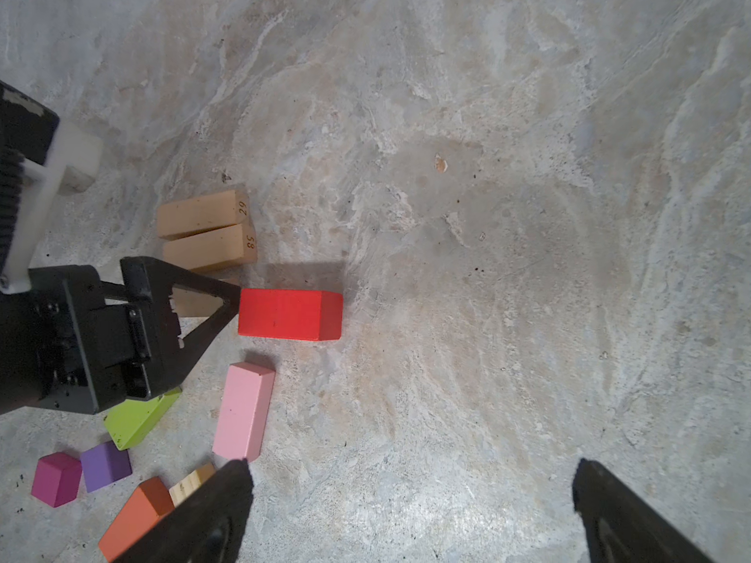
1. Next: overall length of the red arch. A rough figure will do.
Approx. 7 cm
